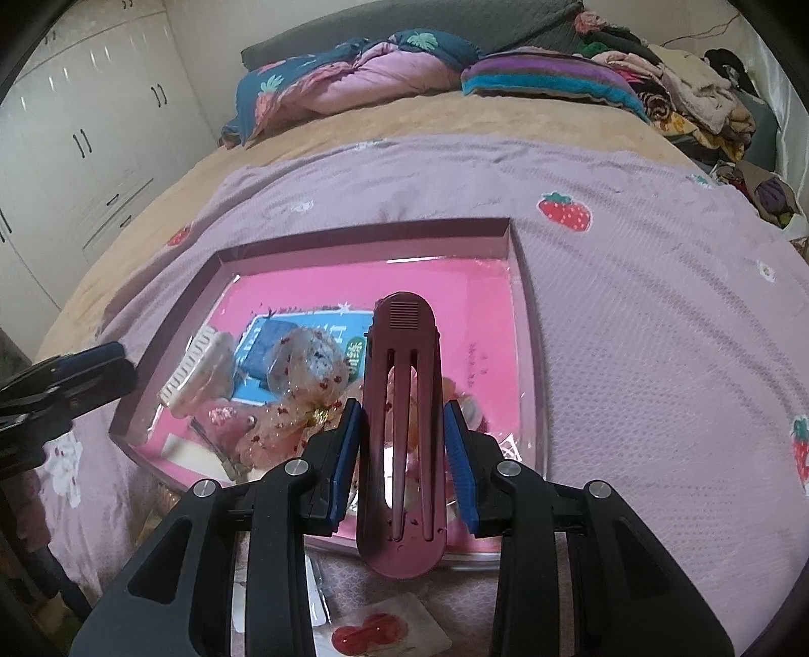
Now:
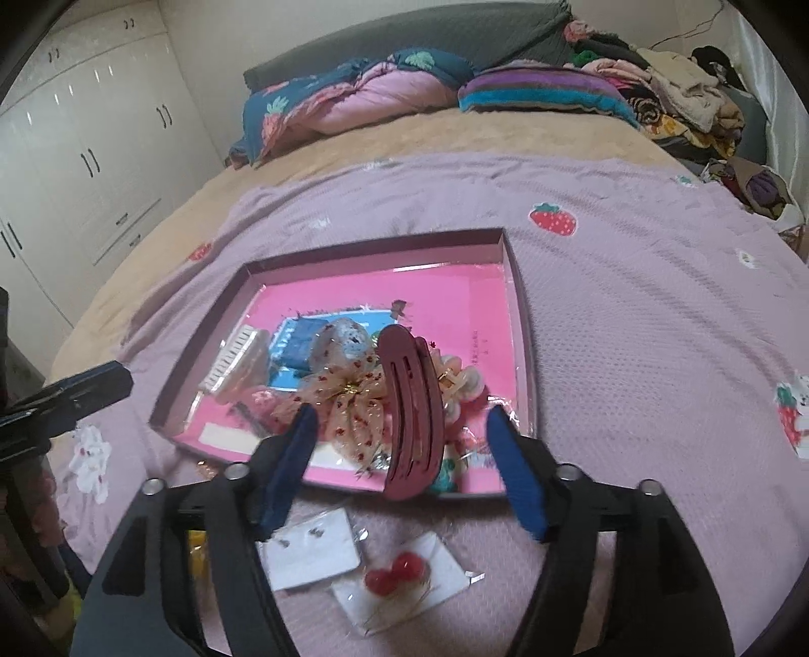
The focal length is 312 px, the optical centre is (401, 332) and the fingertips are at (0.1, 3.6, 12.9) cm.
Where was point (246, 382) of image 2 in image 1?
[207, 391]
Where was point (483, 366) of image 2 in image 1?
[480, 389]
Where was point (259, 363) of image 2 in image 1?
[221, 370]
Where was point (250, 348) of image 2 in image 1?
[209, 354]
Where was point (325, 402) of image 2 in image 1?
[287, 438]
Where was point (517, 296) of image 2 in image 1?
[525, 301]
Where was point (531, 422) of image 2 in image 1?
[539, 462]
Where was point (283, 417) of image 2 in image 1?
[241, 442]
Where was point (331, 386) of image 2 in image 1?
[294, 417]
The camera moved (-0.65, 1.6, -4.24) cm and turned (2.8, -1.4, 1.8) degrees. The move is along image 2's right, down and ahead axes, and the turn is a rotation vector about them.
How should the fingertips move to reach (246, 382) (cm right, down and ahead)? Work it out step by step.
Match in image 1: (207, 391)
Lens distortion: too large to triangulate
Estimated depth ~ 23.3 cm
Right of the camera ~ -12.8 cm
Down from the camera ~ 4.2 cm
From the fingertips = (right, down, depth) - fingertips = (-12.8, 4.2, 23.3) - (0.1, 3.6, 12.9) = (-12.9, 0.6, 10.4) cm
Between the fingers? no
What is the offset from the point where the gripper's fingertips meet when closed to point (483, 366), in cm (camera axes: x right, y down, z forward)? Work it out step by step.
Match in image 1: (480, 389)
Lens distortion: small
Without the rotation = (480, 389) rotated by (-2.8, 1.4, -1.8) degrees = (491, 403)
Disparity in y = 403 - 366 = 37 px
Pixels from centre = 403 - 332 = 71 px
Depth = (focal length * move down - pixels from centre * move ahead) / disparity = (312 * 1.6 - 71 * (-4.24)) / 37 = (499.2 - (-301.04)) / 37 = 800.24 / 37 = 21.6 cm
Right of the camera = (x - centre x) * depth / focal length = (483 - 401) * 21.6 / 312 = 5.7 cm
Down from the camera = (y - centre y) * depth / focal length = (366 - 332) * 21.6 / 312 = 2.4 cm
From the fingertips = (right, down, depth) - fingertips = (5.7, 2.4, 21.6) - (0.1, 3.6, 12.9) = (5.6, -1.2, 8.7) cm
Between the fingers? no
